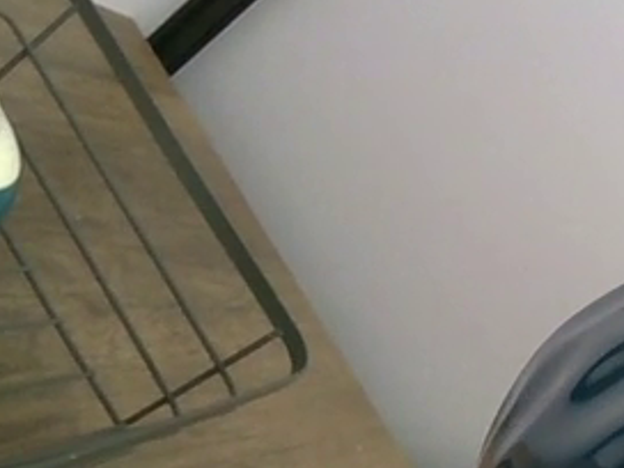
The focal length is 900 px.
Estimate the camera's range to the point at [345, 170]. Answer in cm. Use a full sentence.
In camera coordinates, the point at [345, 170] has a depth of 79.7 centimeters.
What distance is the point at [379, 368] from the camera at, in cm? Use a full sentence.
From the lens, the point at [379, 368] is about 76.9 centimeters away.
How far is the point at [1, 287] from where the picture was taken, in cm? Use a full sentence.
Measured from the camera, the point at [1, 287] is 47.0 centimeters away.
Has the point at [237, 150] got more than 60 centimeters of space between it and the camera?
Yes
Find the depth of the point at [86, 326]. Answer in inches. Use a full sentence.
The point at [86, 326] sits 19.7 inches from the camera.
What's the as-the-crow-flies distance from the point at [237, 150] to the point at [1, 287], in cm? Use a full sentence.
The estimated distance from the point at [1, 287] to the point at [237, 150] is 40.1 centimeters.
